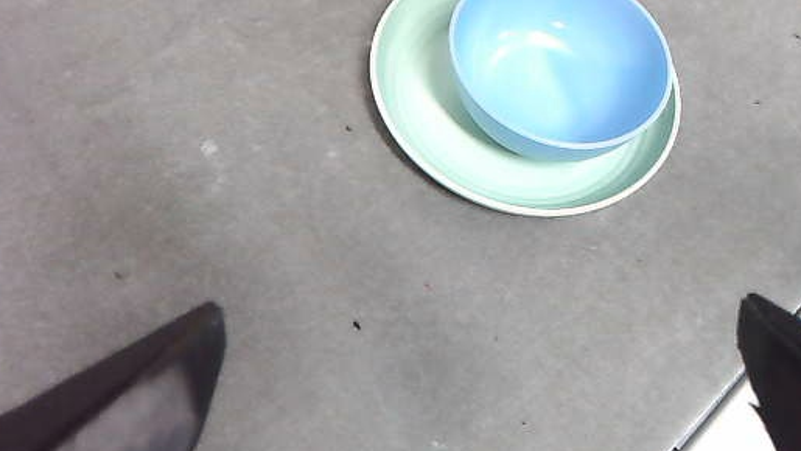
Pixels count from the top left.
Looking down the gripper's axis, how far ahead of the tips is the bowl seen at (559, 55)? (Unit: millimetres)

Close to 361 mm.

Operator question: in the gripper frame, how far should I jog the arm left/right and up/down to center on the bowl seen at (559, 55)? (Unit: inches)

It's 1.9 in to the right and 1.4 in down.

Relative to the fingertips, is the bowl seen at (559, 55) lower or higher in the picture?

The bowl seen at (559, 55) is higher in the picture.

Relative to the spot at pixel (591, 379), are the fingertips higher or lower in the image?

The fingertips are higher in the image.

